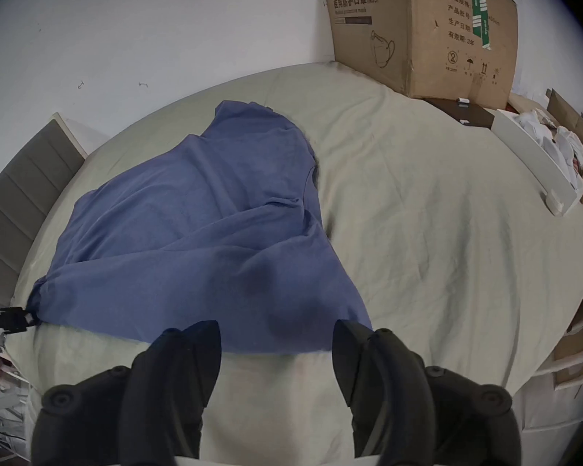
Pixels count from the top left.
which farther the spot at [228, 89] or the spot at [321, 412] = The spot at [228, 89]
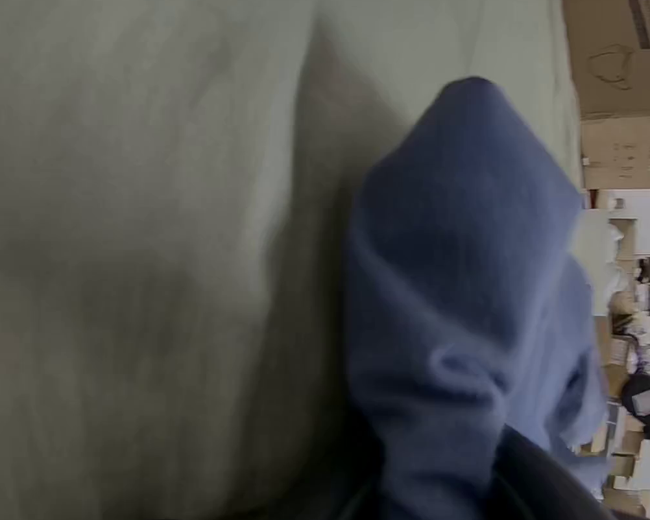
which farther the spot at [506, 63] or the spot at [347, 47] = The spot at [506, 63]
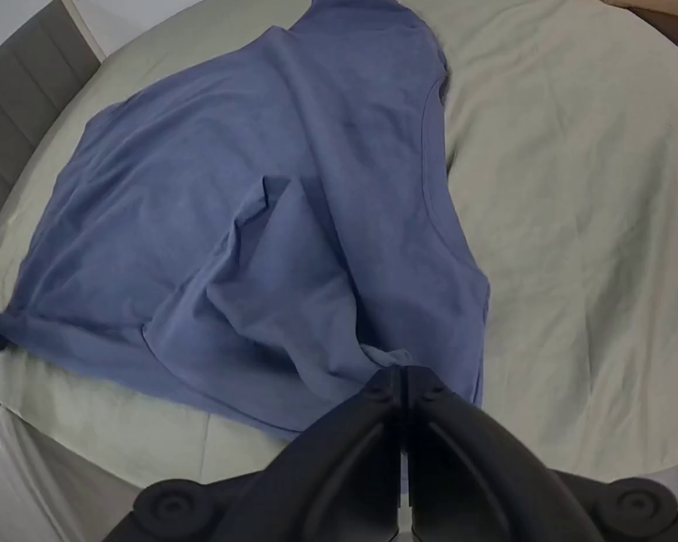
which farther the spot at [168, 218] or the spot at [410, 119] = The spot at [168, 218]
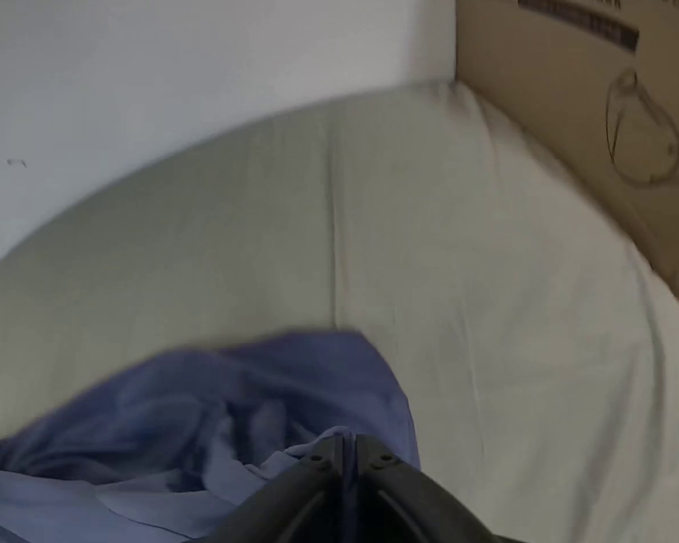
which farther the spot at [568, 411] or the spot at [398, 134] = The spot at [398, 134]
